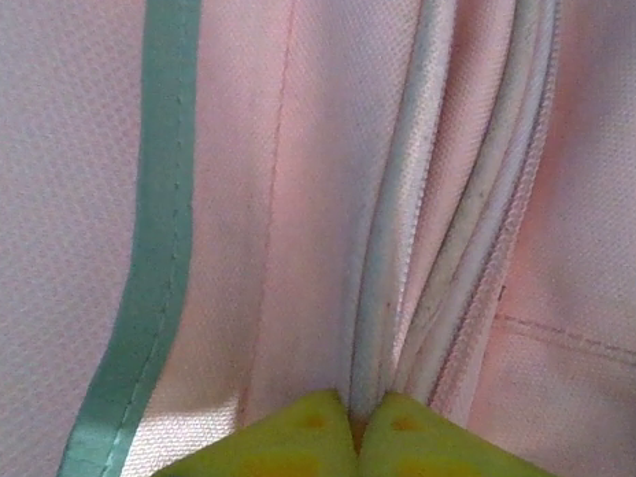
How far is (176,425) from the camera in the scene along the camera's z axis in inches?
3.96

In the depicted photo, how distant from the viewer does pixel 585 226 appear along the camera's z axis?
10.5 cm

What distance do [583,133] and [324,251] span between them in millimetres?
60

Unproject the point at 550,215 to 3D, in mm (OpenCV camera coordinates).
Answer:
(49, -5, 109)

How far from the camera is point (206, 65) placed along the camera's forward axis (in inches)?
3.95

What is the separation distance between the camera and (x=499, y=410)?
0.353 ft

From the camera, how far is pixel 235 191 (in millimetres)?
103

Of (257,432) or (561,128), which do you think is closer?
(257,432)

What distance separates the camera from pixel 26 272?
103 mm

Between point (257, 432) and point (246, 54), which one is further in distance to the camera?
point (246, 54)

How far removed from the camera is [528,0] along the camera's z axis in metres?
0.100

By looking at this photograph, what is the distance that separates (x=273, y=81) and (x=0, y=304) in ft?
0.216

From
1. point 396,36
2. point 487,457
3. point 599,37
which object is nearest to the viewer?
point 487,457

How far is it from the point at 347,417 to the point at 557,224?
6.0 cm

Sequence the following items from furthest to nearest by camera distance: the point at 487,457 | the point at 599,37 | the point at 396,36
the point at 599,37
the point at 396,36
the point at 487,457

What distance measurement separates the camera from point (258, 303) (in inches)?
4.20

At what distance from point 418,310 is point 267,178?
0.038m

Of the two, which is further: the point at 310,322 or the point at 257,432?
the point at 310,322

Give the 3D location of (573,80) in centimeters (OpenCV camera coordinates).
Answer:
(5.5, -3.4, 11.2)

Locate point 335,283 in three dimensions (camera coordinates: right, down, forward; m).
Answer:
(0.003, 0.008, 0.096)

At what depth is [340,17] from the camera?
3.73 inches

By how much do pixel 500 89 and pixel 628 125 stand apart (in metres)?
0.029
